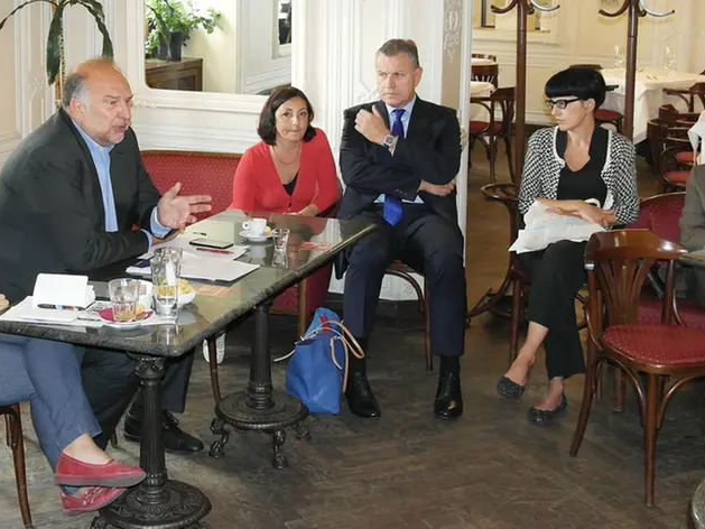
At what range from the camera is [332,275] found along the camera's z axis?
21.6 ft

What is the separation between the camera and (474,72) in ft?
36.7

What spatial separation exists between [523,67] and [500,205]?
3.30 meters

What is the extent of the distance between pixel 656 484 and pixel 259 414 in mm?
1515

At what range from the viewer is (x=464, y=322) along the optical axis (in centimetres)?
526

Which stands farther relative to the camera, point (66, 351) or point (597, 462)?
point (597, 462)

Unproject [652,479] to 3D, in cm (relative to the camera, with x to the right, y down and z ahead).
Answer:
(108, 77, 439)

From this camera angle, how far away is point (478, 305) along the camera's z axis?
259 inches

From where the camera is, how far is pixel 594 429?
5.08 metres

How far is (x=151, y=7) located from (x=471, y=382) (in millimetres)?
2952

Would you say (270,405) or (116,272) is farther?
(270,405)

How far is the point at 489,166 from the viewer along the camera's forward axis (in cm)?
1161

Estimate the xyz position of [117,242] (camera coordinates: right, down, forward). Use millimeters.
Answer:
(-778, -72, 4026)

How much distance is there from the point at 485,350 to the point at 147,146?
232 centimetres

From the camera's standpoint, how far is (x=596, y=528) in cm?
417

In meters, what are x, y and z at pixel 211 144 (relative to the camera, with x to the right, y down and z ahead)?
(-0.79, -0.68, 6.84)

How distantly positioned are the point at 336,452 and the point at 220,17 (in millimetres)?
3098

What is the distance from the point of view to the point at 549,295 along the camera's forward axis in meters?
5.21

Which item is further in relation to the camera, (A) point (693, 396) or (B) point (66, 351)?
(A) point (693, 396)

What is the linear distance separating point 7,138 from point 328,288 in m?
1.92

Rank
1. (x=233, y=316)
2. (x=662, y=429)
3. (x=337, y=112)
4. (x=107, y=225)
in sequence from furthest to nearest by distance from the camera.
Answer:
(x=337, y=112) → (x=662, y=429) → (x=107, y=225) → (x=233, y=316)

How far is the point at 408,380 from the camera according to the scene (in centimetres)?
561

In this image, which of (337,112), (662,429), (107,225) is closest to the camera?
(107,225)
